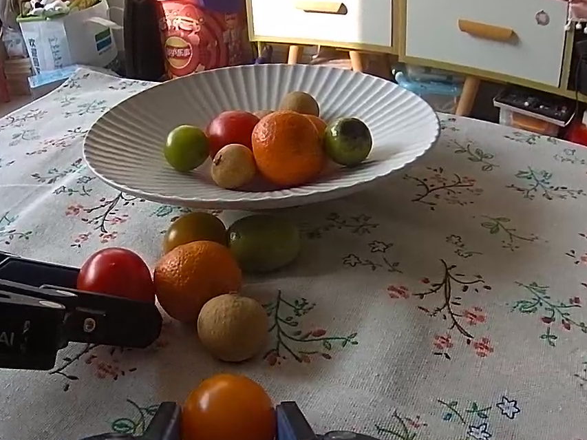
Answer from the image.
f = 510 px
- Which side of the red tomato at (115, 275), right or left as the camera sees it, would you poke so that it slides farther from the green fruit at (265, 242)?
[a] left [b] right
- b
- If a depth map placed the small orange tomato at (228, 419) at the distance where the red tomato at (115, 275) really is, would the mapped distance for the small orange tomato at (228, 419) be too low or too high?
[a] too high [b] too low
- a
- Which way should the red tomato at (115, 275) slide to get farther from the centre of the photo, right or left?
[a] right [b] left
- b
